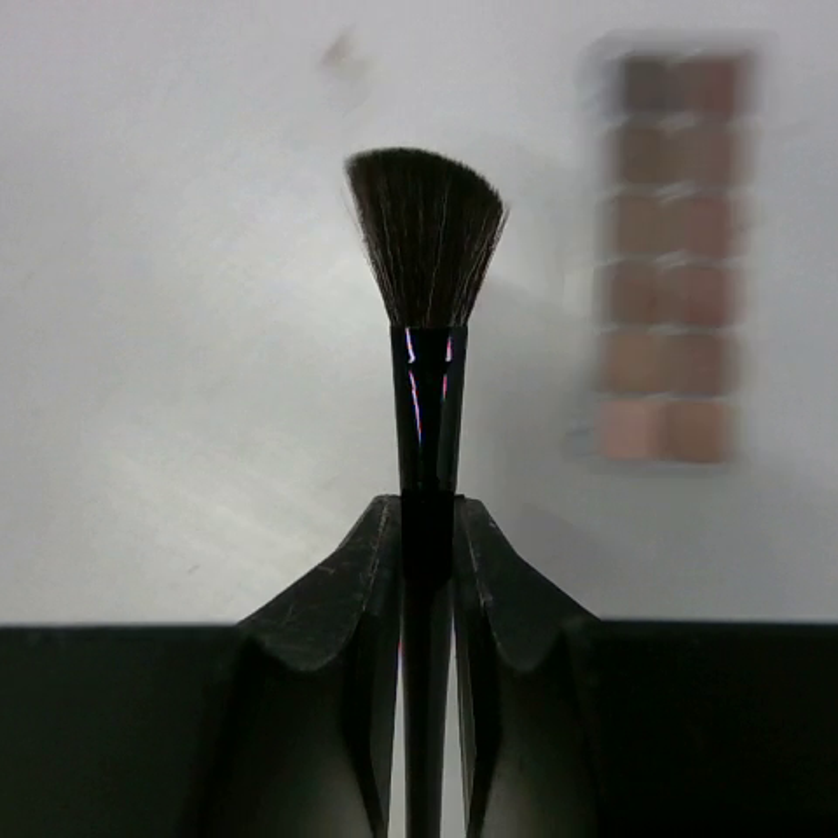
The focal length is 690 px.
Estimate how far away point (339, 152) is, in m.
0.22
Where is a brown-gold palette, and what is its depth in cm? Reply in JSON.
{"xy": [680, 109], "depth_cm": 21.0}
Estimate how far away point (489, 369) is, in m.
0.22
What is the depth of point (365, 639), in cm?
7.6
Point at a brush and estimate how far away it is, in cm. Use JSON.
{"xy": [430, 217], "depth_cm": 11.4}
